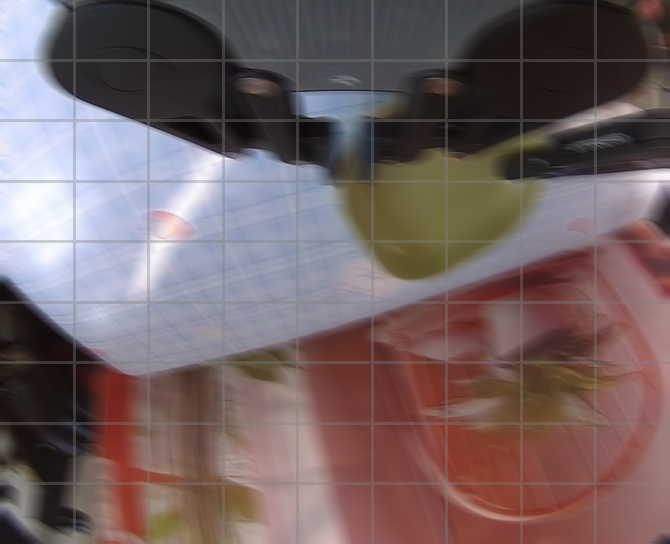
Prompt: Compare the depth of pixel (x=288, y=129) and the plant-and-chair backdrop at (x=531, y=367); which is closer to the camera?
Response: pixel (x=288, y=129)

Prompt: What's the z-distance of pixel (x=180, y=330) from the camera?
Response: 26.5 centimetres

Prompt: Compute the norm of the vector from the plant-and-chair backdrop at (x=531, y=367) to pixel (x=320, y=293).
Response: 31.6 centimetres

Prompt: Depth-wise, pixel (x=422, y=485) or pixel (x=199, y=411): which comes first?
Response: pixel (x=422, y=485)

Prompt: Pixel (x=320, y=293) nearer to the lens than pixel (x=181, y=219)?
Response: no

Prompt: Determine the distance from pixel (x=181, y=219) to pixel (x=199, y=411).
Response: 33.4 centimetres

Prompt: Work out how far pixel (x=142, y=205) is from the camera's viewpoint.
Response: 17.3 centimetres

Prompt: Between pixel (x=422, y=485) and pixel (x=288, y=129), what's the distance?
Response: 38.2 centimetres

